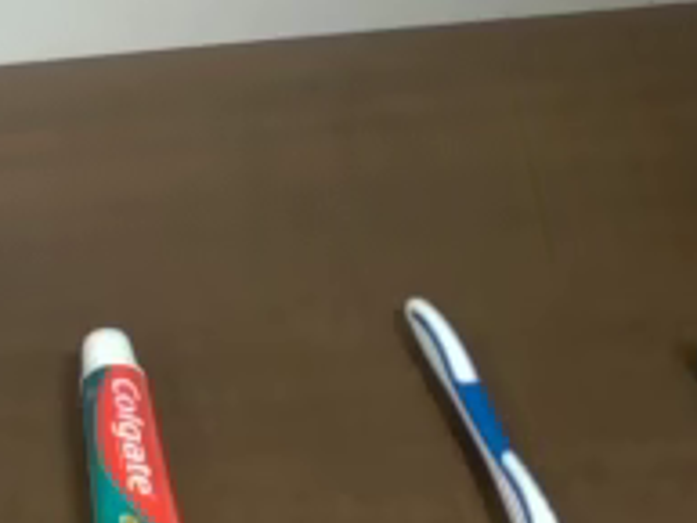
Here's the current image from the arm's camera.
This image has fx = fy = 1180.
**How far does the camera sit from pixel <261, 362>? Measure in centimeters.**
39.8 cm

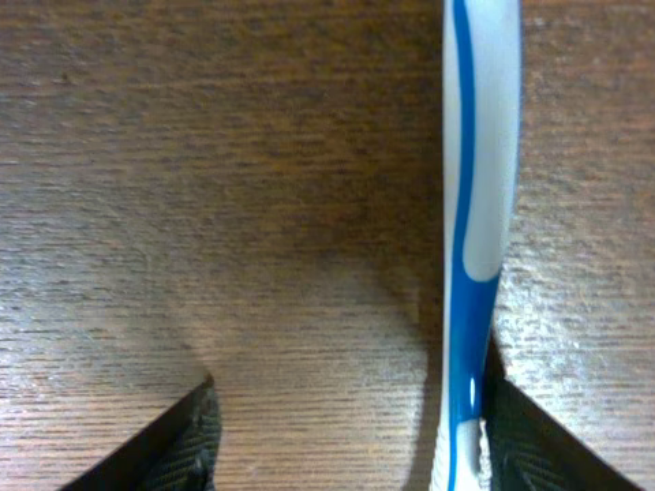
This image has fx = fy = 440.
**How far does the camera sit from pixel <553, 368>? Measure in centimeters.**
9.2 cm

